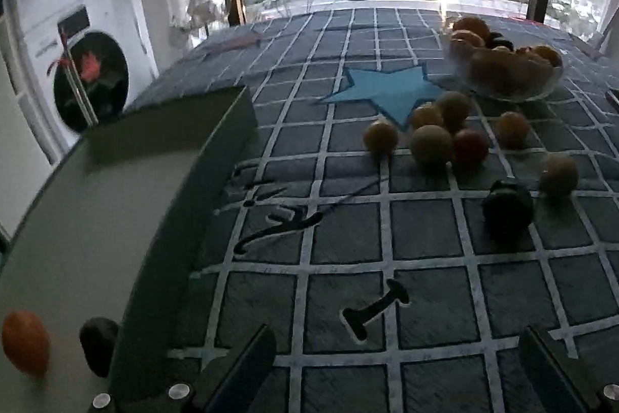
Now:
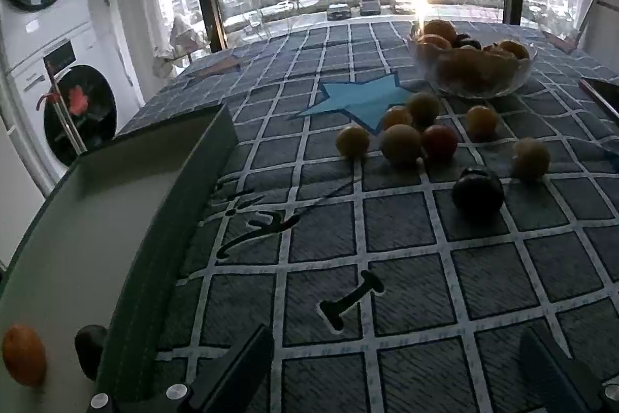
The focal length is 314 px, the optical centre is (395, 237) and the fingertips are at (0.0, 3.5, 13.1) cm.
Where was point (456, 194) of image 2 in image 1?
[487, 206]
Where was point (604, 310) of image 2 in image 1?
[618, 335]
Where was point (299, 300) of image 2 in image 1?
[321, 305]
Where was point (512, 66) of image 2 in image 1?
[546, 73]
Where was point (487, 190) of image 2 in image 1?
[518, 206]
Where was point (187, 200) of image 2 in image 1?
[203, 186]
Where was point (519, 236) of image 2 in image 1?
[544, 254]
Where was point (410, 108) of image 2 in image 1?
[442, 109]
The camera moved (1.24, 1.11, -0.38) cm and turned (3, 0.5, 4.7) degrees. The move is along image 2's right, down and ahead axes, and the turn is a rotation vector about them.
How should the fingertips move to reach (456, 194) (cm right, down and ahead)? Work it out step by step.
In image 1: (487, 206)
Lens distortion: too large to triangulate
Depth ≈ 15.8 cm
Right of the camera = (x - centre x) · depth / focal length = (456 - 395) · 15.8 / 314 = 3.1 cm
Down from the camera = (y - centre y) · depth / focal length = (194 - 237) · 15.8 / 314 = -2.2 cm
Offset = (right, down, depth) - fingertips = (3.1, -2.2, 15.8) - (0.0, 3.5, 13.1) = (3.1, -5.7, 2.7) cm
Between the fingers? no
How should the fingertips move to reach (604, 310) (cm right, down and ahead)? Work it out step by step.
In image 1: (618, 335)
Lens distortion: too large to triangulate
Depth ≈ 12.2 cm
Right of the camera ≈ 9.9 cm
Down from the camera ≈ 3.4 cm
Offset = (right, down, depth) - fingertips = (9.9, 3.4, 12.2) - (0.0, 3.5, 13.1) = (9.9, -0.1, -0.9) cm
Between the fingers? no
